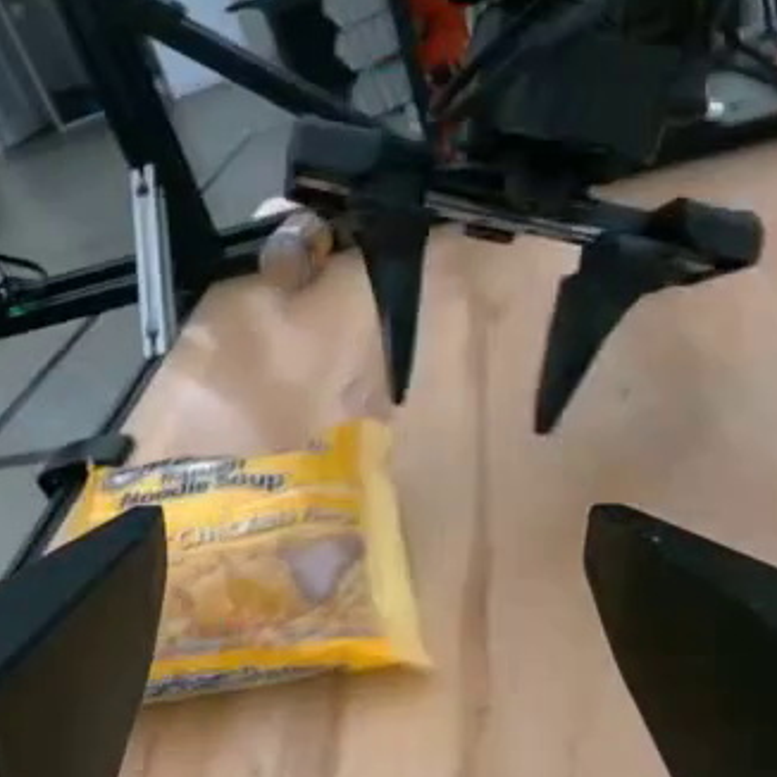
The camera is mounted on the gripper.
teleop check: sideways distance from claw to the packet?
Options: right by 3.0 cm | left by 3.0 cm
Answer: left by 3.0 cm
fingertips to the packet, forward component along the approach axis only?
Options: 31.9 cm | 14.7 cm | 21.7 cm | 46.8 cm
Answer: 14.7 cm
